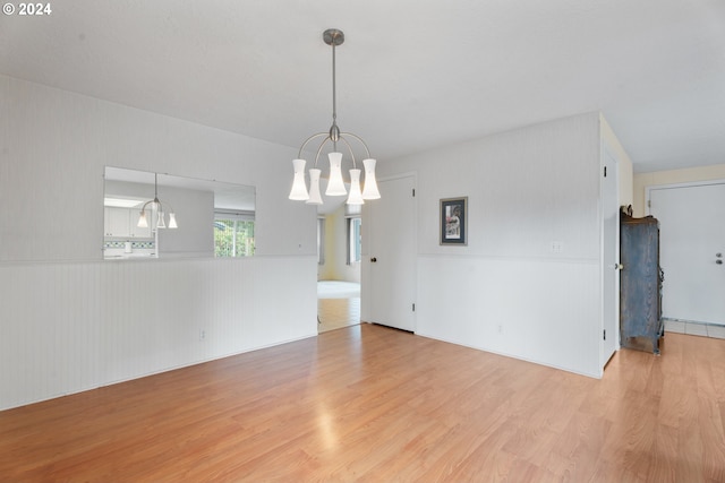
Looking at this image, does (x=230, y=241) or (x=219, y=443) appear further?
(x=230, y=241)

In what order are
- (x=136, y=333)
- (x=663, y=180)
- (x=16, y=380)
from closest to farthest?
(x=16, y=380) < (x=136, y=333) < (x=663, y=180)

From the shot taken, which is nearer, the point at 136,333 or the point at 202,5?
the point at 202,5

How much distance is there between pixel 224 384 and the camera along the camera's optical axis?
2.81m

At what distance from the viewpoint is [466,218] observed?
3.86 meters

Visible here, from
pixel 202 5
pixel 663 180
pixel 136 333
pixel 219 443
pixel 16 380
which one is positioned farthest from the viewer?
pixel 663 180

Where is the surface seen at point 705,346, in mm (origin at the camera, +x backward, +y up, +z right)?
(-3836, -1233, 4010)

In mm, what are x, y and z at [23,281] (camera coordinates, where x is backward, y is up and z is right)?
(-2426, -293, -2511)

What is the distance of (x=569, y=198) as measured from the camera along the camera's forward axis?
122 inches

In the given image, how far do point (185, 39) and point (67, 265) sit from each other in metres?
2.01

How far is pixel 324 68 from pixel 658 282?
4.24m

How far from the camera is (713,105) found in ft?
9.23

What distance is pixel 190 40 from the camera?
1.94m

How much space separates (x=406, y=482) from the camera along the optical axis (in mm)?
1646

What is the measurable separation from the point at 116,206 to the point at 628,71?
413 cm

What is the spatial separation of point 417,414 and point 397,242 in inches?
103

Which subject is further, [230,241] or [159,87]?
[230,241]

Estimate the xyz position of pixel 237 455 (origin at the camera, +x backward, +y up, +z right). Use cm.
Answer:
(-186, -122, -71)

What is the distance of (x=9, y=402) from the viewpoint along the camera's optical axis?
7.77ft

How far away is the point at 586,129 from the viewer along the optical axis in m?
2.98

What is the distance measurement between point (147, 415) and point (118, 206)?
1759mm

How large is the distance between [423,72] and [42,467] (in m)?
3.26

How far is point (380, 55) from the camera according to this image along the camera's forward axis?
2100mm
